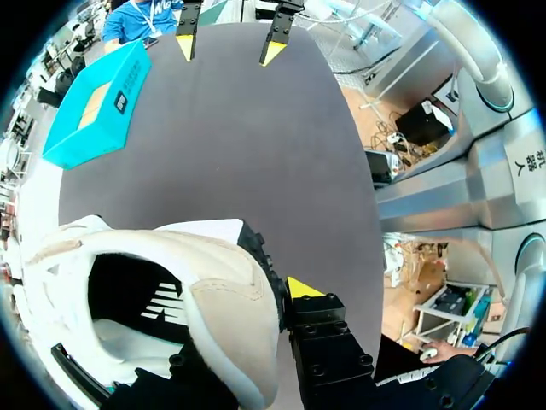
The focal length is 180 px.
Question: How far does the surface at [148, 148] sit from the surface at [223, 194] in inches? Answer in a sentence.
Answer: The Euclidean distance from the surface at [223, 194] to the surface at [148, 148] measures 9.1 inches.

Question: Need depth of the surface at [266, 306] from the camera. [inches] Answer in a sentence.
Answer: From the lens, the surface at [266, 306] is about 2.8 inches away.

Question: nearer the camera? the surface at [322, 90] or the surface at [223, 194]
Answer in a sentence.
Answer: Between the surface at [322, 90] and the surface at [223, 194], the one more in the foreground is the surface at [223, 194].

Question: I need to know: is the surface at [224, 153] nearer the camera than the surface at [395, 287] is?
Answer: yes

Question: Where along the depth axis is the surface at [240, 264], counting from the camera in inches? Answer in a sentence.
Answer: The picture puts the surface at [240, 264] at a depth of 3.1 inches.

